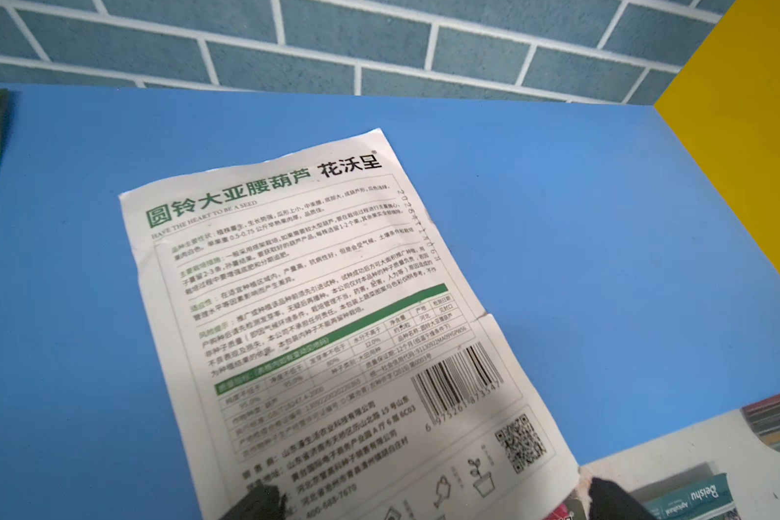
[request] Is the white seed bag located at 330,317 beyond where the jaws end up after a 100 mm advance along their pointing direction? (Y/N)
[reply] N
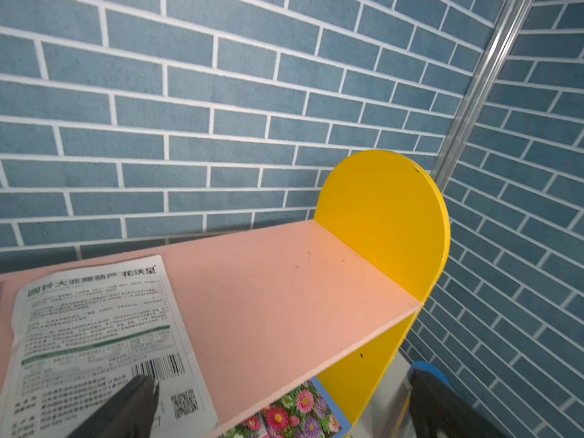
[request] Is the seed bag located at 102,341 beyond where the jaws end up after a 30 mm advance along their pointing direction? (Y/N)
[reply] Y
